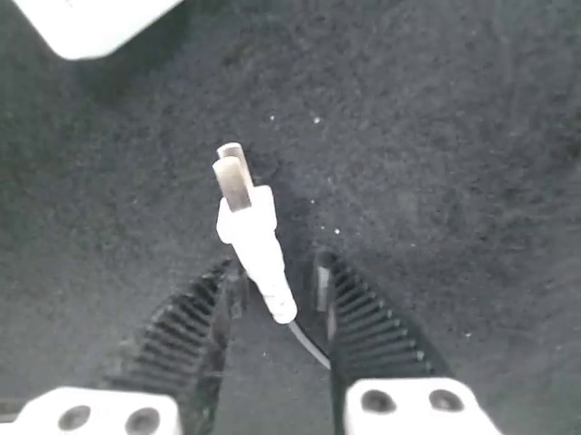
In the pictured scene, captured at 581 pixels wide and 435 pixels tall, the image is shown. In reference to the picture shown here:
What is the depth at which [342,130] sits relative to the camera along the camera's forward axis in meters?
0.111

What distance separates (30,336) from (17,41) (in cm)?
9.5

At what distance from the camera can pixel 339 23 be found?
101 millimetres

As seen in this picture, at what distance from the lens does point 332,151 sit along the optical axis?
114mm

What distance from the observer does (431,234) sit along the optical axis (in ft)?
0.411

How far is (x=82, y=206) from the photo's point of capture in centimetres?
12.0

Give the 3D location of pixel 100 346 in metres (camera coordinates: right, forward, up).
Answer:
(-0.063, 0.141, -0.046)

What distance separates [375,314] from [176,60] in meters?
0.080

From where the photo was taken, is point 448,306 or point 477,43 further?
point 448,306

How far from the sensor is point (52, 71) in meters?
0.105

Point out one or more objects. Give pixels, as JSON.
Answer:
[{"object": "limp cord", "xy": [308, 343]}]

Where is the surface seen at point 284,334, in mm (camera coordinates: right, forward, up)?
(0, 140, -42)

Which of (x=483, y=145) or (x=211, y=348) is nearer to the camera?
(x=211, y=348)

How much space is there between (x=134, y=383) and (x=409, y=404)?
5.1 cm

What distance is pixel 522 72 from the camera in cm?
10.6

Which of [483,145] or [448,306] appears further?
[448,306]

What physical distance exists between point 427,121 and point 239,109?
5.0 cm

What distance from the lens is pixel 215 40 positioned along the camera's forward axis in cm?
10.2
